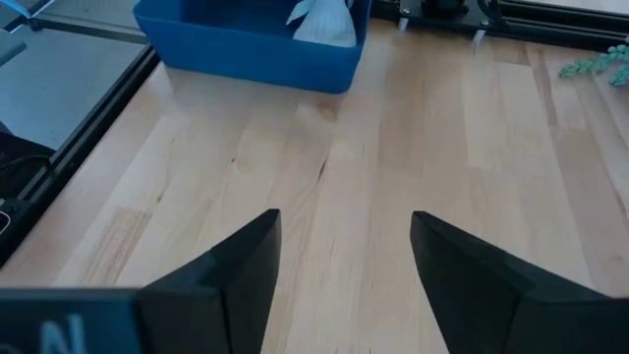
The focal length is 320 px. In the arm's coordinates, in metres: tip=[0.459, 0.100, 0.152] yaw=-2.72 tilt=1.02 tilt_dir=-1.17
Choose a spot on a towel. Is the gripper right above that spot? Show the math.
Towel: at (324, 20)
Going straight down, the gripper lands at: (319, 332)
Offset right in the image ≈ 0.007 m
Offset up in the image ≈ 0.328 m
Image right, in the arm's axes = (cos(yaw), sin(yaw)) = (cos(-2.72), sin(-2.72)) = (-0.912, -0.409)
Image up, in the arm's axes = (-sin(yaw), cos(yaw)) = (0.409, -0.912)
Move = offset right × image right + offset up × image up = 0.007 × (-0.912, -0.409) + 0.328 × (0.409, -0.912) = (0.128, -0.302) m
Target = tip + move = (0.459, 0.100) + (0.128, -0.302) = (0.587, -0.202) m
Length of the move = √(0.128² + (-0.302)²) = 0.328 m
Lined up (within 0.02 m)? 0.328 ≥ 0.02, so no
